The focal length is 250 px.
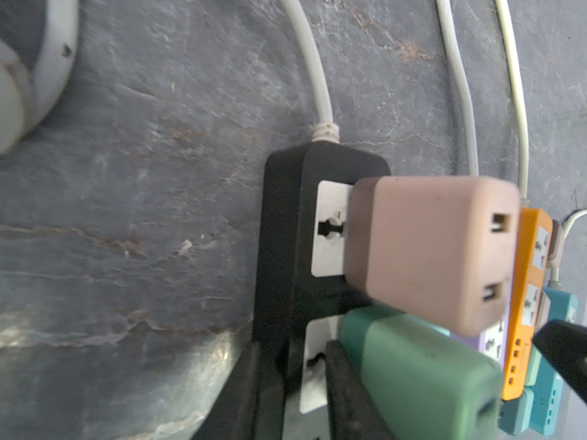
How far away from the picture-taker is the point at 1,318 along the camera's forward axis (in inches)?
2.83

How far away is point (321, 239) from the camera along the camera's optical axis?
0.095 meters

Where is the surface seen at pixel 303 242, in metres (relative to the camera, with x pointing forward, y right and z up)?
(0.091, 0.004, -0.008)

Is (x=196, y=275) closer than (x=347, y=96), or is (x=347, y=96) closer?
(x=196, y=275)

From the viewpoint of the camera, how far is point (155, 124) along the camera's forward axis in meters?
0.088

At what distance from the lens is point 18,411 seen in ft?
0.248

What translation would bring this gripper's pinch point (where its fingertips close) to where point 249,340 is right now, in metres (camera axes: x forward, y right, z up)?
(0.021, -0.018, -0.003)

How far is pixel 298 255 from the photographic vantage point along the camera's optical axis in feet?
0.297

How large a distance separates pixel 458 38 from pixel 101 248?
0.845 feet

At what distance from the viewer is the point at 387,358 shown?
0.081 m

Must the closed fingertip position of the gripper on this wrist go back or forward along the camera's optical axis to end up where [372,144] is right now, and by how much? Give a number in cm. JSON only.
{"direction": "forward", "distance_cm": 5.4}

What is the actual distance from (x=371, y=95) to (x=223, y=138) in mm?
94

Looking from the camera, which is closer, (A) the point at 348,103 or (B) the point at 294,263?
(B) the point at 294,263

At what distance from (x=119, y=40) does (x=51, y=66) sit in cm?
2.2

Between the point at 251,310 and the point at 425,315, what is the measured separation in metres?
0.073

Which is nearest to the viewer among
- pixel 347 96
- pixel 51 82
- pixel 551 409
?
pixel 51 82

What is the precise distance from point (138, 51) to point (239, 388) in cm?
10.8

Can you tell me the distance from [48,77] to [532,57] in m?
0.404

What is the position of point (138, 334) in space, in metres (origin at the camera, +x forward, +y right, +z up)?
(0.091, -0.058, -0.040)

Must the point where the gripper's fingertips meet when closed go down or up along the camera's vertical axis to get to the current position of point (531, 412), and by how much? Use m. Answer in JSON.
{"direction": "down", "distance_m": 0.163}

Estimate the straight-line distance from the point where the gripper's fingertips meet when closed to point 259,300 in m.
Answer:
0.026

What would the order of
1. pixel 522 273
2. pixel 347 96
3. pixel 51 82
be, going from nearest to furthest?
pixel 51 82, pixel 347 96, pixel 522 273

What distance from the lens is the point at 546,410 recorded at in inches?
11.44

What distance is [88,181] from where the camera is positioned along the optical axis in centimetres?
8.0

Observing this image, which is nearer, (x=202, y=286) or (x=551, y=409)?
(x=202, y=286)

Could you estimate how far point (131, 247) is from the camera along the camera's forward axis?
88 millimetres

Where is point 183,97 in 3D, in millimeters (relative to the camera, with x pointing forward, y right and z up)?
(93, -42, 44)
